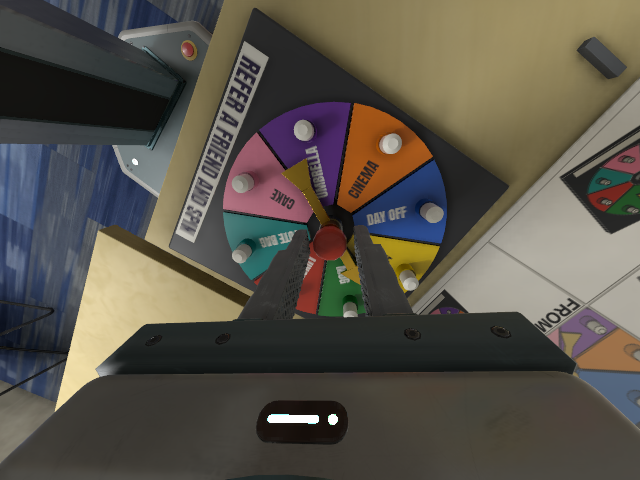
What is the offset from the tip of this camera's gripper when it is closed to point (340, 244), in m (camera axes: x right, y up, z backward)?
(0.007, -0.004, 0.013)

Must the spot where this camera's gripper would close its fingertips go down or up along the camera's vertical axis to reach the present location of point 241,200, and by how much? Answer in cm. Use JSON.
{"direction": "up", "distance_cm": 4.1}

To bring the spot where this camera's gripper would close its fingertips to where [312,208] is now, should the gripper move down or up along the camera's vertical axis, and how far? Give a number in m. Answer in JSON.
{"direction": "up", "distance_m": 0.031}

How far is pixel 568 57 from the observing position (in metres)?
0.19

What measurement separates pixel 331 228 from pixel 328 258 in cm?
2.7

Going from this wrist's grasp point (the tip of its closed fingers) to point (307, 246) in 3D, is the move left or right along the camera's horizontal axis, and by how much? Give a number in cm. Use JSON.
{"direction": "left", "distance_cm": 2.1}

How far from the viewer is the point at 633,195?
0.586 ft

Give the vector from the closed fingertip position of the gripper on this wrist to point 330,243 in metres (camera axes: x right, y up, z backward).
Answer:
(-0.001, -0.003, 0.013)

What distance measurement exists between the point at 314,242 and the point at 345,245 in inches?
1.04

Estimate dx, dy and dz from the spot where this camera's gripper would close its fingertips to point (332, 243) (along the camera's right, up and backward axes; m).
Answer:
(0.000, -0.003, 0.013)

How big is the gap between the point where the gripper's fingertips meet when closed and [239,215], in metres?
0.10

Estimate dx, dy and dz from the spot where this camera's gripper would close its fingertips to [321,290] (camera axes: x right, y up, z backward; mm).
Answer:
(-9, -61, -69)

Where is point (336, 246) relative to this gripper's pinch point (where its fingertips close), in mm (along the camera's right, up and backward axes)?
(4, -6, 12)

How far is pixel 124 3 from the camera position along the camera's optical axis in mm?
843

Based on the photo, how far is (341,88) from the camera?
0.20 m

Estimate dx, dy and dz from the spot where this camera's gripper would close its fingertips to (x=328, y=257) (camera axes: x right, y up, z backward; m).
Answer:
(-0.003, -0.015, 0.008)

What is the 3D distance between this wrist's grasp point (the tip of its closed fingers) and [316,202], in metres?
0.04

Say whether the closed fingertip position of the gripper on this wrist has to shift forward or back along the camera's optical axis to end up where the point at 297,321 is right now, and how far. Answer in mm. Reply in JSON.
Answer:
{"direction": "back", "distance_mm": 131}

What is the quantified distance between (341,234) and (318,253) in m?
0.03

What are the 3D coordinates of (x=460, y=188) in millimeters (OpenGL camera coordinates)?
(136, 50, -222)
